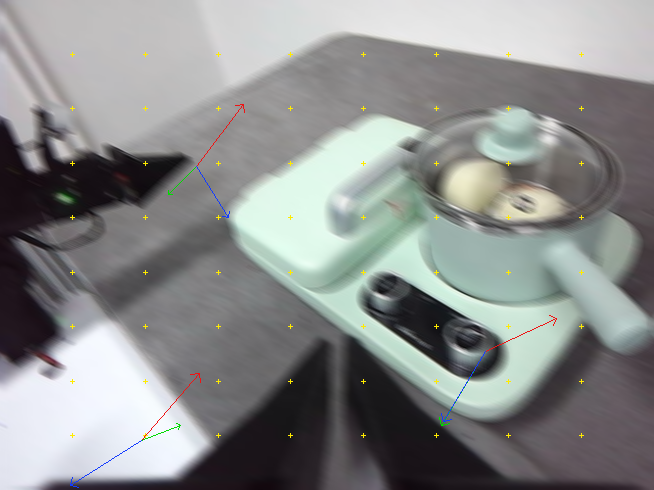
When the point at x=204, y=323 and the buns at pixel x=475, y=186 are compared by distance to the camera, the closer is the buns at pixel x=475, y=186.
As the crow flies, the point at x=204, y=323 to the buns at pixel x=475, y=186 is 32 cm.
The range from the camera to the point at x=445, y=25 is 89 cm.
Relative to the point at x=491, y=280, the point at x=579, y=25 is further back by 35 cm.
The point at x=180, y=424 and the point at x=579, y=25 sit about 79 cm from each other.
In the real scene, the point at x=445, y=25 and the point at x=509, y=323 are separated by 71 cm, point to point.
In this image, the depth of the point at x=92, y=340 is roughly 52 cm.
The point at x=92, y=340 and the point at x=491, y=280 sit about 43 cm from each other.
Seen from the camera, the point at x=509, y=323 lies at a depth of 38 cm.
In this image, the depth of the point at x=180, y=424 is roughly 43 cm.
